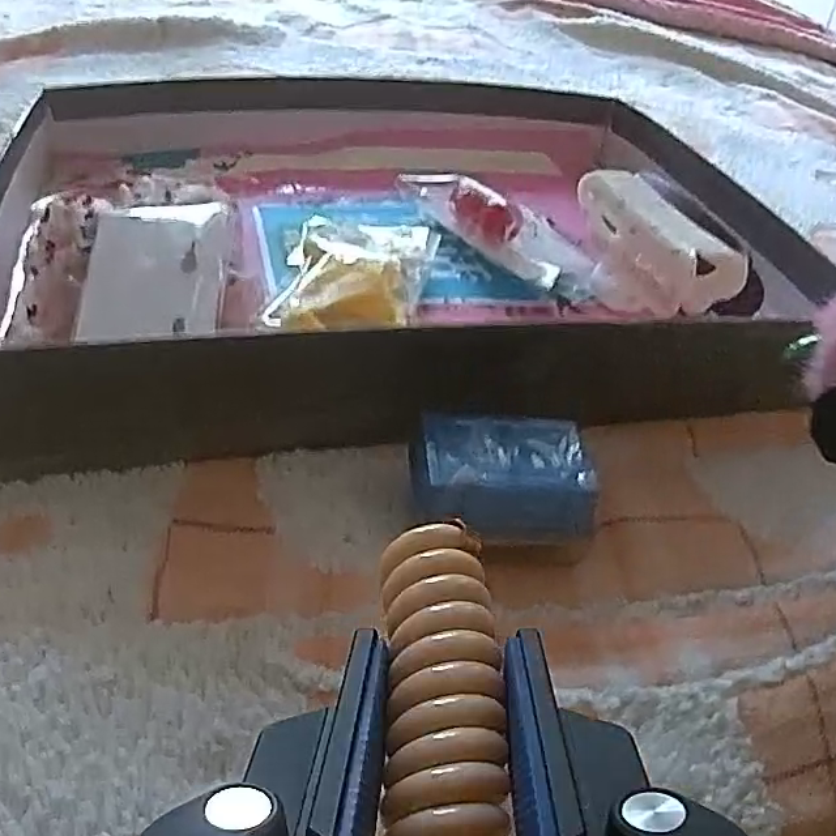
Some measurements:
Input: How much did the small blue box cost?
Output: The photo can't tell me that.
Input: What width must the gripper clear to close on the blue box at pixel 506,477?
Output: From the image, the width of the blue box at pixel 506,477 is estimated at 4.4 centimeters.
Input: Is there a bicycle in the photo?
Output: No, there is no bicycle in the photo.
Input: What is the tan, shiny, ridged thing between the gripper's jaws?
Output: It is a tan coiled object shaped like a thick spiral.
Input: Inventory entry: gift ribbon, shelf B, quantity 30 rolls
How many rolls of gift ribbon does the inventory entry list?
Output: 30 rolls
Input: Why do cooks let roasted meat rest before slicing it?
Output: Resting helps the meat hold on to its juices when it is cut.
